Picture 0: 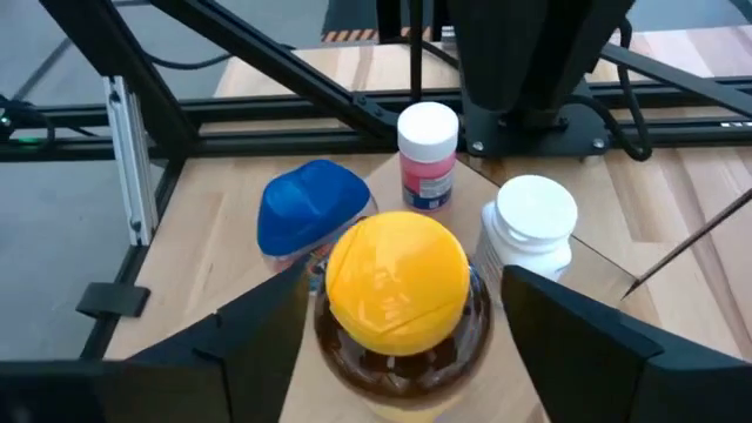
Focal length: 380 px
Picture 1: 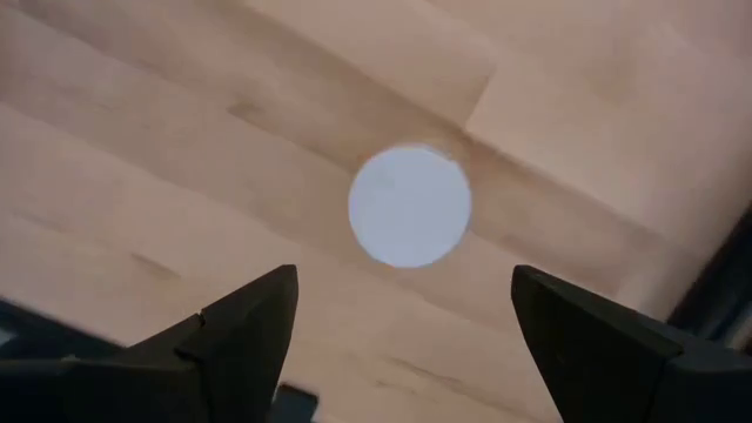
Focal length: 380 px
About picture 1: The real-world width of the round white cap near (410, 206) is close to 4 cm.
